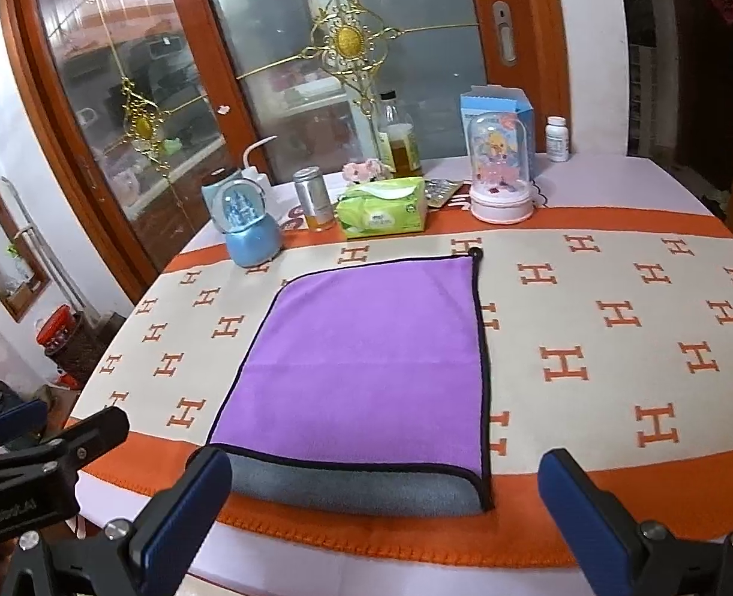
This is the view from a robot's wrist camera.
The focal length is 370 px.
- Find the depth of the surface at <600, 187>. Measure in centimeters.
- 59.4 centimeters
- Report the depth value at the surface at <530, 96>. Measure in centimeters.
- 70.8 centimeters
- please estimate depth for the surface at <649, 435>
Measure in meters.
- 0.242 meters
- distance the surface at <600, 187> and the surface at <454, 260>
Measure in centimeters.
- 39.4 centimeters
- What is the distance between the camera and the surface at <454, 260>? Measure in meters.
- 0.487 meters
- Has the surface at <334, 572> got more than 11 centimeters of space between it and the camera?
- Yes
